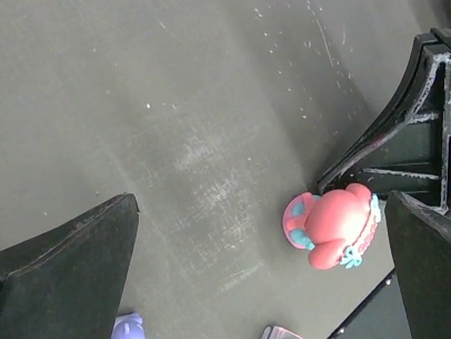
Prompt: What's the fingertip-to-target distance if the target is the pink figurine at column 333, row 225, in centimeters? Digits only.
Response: 11.3

